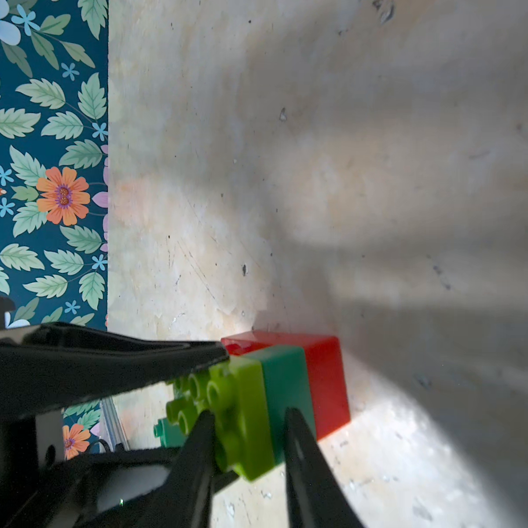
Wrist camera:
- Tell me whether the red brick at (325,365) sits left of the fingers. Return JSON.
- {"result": false}
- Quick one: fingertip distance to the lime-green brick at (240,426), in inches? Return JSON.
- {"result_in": 0.3}
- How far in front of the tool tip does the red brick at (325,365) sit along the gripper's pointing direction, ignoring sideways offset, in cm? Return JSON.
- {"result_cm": 1.9}
